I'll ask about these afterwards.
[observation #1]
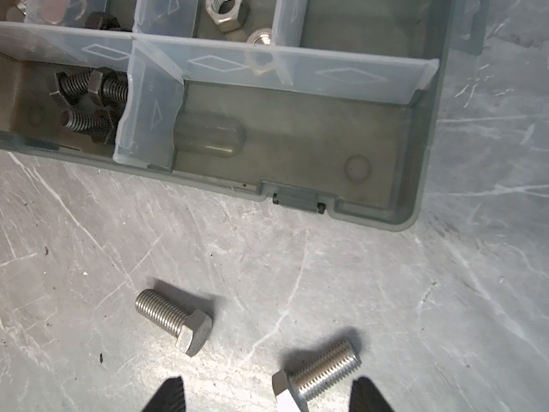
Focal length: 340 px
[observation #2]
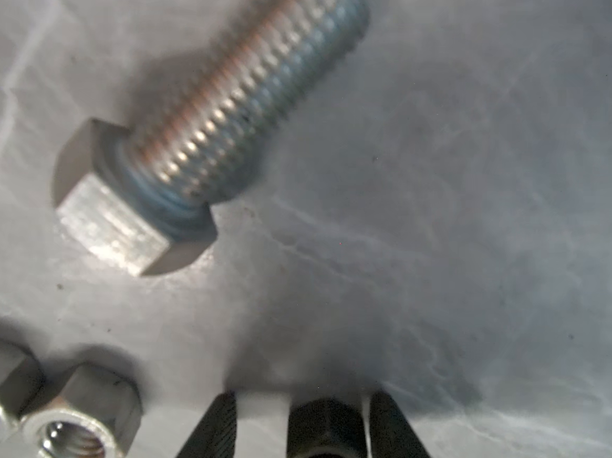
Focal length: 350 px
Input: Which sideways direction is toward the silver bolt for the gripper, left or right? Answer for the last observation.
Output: left
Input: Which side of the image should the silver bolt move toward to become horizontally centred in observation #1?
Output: right
